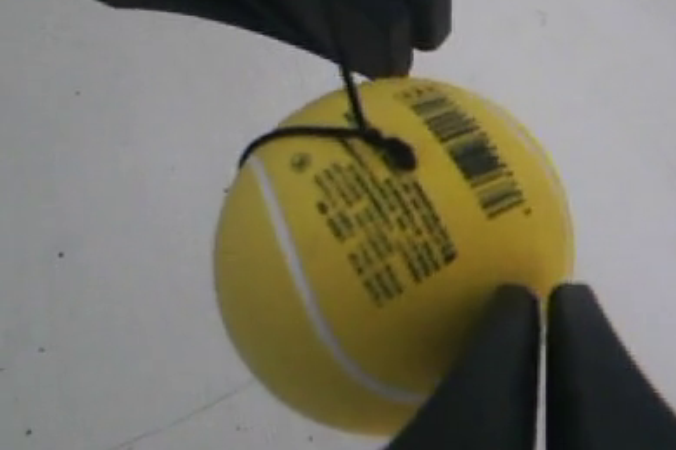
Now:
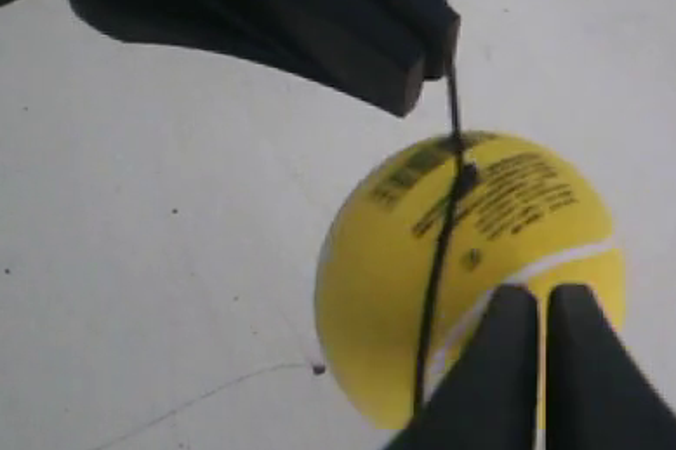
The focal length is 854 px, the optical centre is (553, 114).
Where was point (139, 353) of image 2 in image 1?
[193, 334]
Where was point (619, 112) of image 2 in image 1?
out of view
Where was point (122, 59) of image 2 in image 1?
[169, 39]
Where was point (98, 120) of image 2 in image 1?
[147, 100]
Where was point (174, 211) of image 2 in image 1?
[225, 189]
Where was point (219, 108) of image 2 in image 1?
[267, 84]
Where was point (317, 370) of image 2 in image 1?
hidden
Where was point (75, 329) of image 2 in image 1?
[128, 311]
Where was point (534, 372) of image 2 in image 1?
on the gripper
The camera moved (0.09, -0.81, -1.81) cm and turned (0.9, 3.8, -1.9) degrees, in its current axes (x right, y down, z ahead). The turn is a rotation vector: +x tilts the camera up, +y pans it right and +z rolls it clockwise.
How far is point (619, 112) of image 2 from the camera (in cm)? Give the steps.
In image 1: out of view, so can't triangulate
Estimated depth ≈ 33.2 cm
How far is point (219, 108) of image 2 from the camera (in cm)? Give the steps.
In image 1: (267, 84)
Lens distortion: small
With the camera's turn undone = (267, 84) rotated by (-0.9, -3.8, 1.9) degrees = (204, 86)
Shift in y = 86 − 108 = -22 px
Pixels from centre = 86 − 114 = -28 px
Depth = (focal length × move down − pixels from centre × move ahead) ÷ shift = (854 × (-0.81) − (-28) × (-1.81)) ÷ (-22) = (-691.74 − 50.68) ÷ (-22) = -742.42 ÷ (-22) = 33.7 cm
